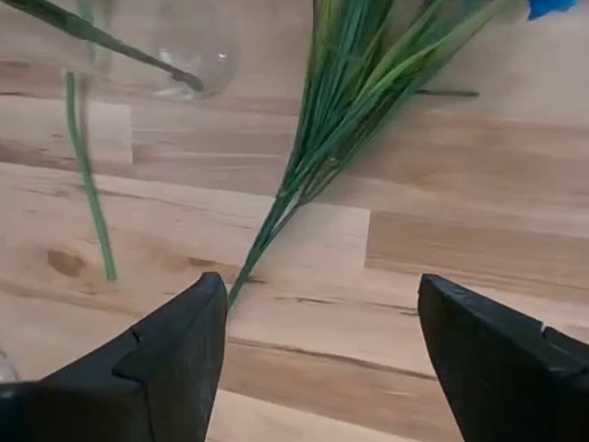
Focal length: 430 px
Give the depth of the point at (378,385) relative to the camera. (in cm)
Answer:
24.5 centimetres
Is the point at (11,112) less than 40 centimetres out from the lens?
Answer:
yes
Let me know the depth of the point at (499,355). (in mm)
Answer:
73 millimetres
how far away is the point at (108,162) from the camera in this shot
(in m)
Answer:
0.261 metres
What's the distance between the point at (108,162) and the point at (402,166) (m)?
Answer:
0.175 metres
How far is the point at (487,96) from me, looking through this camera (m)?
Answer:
0.191 metres
